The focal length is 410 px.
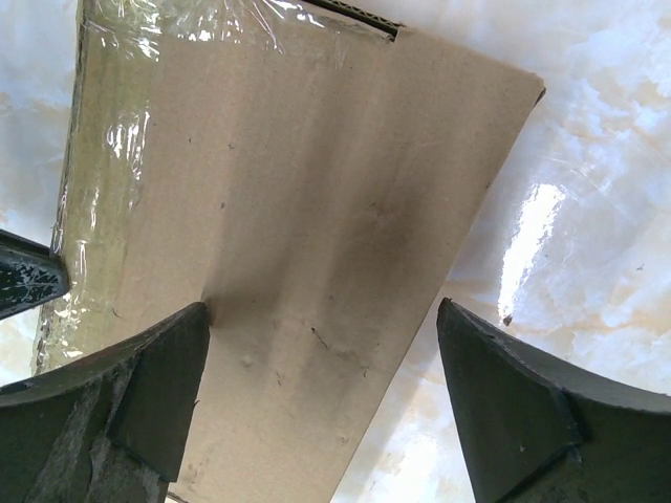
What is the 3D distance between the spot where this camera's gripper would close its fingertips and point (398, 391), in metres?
0.057

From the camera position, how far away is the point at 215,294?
0.144 metres

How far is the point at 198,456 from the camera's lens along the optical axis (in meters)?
0.167

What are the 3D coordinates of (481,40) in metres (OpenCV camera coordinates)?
(0.048, -0.070, 0.133)

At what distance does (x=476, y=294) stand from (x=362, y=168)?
0.237 feet

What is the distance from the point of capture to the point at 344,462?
0.154 meters

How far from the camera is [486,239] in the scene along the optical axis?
0.151 metres

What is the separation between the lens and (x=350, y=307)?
134mm

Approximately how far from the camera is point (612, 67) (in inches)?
5.03

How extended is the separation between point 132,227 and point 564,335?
0.164 m

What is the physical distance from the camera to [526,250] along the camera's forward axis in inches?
5.87

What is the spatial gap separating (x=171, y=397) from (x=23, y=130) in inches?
5.65

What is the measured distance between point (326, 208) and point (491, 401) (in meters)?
0.070

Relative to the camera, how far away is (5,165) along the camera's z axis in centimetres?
18.2

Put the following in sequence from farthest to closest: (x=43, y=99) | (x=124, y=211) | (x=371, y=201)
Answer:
1. (x=43, y=99)
2. (x=124, y=211)
3. (x=371, y=201)

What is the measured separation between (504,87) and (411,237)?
47 millimetres

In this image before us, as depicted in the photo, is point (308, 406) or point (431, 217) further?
point (308, 406)

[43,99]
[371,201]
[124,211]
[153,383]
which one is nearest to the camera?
[153,383]

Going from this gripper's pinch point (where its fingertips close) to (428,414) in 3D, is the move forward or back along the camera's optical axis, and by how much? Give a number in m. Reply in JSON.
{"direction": "forward", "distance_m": 0.028}

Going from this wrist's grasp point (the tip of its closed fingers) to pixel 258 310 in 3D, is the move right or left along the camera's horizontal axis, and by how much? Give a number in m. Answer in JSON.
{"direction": "left", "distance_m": 0.023}

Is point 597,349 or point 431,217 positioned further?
point 597,349

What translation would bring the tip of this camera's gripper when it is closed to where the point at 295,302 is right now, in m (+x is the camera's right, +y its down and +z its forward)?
(-0.010, -0.004, -0.011)

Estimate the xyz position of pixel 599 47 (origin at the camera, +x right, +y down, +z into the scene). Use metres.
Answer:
(0.082, -0.065, 0.127)

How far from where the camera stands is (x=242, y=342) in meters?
0.147

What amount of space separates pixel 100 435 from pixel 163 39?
0.360 feet

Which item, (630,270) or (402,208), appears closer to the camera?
(402,208)

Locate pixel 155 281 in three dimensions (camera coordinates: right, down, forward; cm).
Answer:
(-6.5, 1.0, 14.7)
